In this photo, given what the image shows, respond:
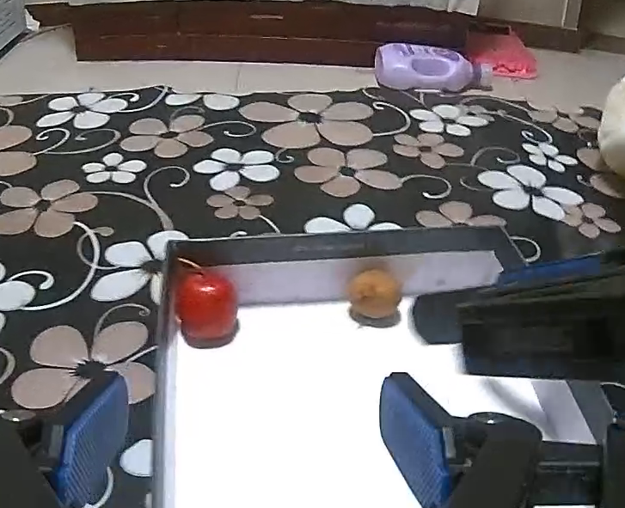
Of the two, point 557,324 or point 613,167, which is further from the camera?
point 613,167

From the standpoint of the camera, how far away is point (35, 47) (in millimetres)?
1904

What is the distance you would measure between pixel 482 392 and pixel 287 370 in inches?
3.65

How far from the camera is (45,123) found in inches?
19.26

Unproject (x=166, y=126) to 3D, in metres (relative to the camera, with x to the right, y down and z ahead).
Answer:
(-0.114, -0.100, 0.490)

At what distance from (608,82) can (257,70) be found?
116.1 cm

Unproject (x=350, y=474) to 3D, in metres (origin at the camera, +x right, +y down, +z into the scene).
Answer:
(0.016, 0.090, 0.253)

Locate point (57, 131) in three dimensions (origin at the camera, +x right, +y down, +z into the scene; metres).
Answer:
(-0.203, -0.098, 0.480)

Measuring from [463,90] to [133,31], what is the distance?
0.96 metres

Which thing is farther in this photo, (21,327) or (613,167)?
(613,167)

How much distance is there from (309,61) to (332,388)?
1617 millimetres

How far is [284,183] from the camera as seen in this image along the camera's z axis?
0.43 m

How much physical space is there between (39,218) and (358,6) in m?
1.49

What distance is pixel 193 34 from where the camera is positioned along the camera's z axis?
174.5 centimetres

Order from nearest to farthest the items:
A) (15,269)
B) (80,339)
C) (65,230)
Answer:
(80,339), (15,269), (65,230)

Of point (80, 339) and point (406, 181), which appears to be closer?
point (80, 339)

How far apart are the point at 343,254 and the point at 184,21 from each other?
1.59 metres

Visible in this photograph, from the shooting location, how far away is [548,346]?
15.0cm

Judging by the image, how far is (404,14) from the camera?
66.90 inches

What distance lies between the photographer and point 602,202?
0.44m

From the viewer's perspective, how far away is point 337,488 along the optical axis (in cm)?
24.7

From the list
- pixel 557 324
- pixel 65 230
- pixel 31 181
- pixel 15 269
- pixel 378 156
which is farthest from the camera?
pixel 378 156

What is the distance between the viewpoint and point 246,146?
0.47m
